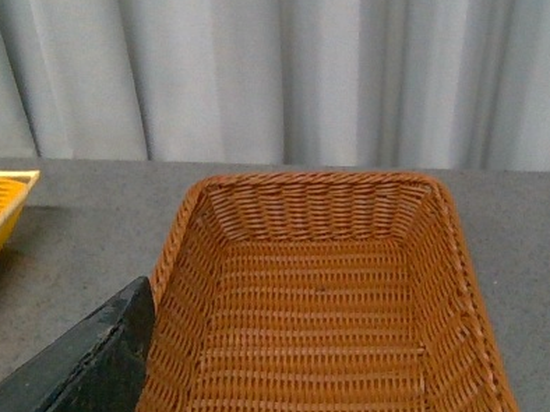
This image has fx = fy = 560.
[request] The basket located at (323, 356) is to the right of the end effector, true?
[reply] no
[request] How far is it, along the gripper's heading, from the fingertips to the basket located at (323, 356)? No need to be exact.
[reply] Approximately 22 cm.
